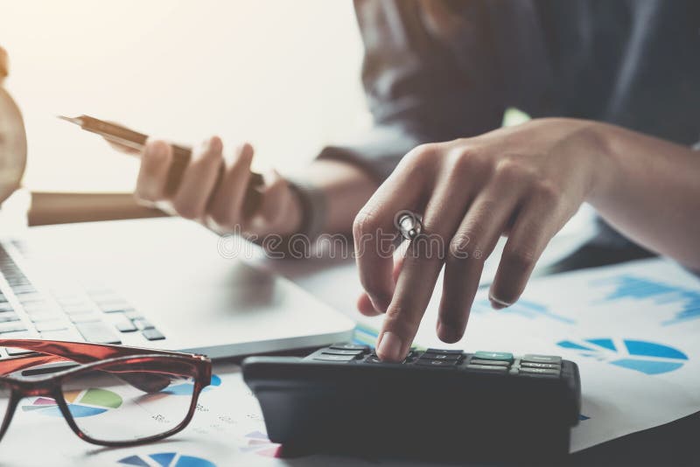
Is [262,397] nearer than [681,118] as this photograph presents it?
Yes

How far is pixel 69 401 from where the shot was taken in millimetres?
319

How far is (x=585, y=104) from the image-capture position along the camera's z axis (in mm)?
821

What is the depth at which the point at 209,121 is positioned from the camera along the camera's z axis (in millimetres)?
988

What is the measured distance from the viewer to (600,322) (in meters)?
0.47

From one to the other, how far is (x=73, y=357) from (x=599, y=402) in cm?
26

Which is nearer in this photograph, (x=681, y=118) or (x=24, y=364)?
(x=24, y=364)

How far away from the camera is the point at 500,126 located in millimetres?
870

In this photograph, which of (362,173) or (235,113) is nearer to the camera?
(362,173)

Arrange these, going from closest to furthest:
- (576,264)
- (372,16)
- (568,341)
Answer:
1. (568,341)
2. (576,264)
3. (372,16)

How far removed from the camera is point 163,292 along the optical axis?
1.55ft

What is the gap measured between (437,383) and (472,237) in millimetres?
102

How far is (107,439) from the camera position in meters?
0.28

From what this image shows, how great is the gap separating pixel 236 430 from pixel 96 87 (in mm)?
679

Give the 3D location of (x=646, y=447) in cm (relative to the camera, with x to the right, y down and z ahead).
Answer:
(13, 10, 29)

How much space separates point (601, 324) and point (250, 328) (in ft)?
0.82

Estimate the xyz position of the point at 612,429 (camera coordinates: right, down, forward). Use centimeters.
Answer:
(12, 9, 30)

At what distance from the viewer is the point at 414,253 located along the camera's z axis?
33 cm

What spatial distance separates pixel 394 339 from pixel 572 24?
25.1 inches

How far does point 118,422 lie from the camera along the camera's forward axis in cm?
30

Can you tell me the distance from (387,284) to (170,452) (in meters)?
0.15

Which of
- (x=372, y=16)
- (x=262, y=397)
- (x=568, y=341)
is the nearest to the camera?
(x=262, y=397)

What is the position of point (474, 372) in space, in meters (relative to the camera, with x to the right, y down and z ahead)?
(0.05, 0.06, 0.26)
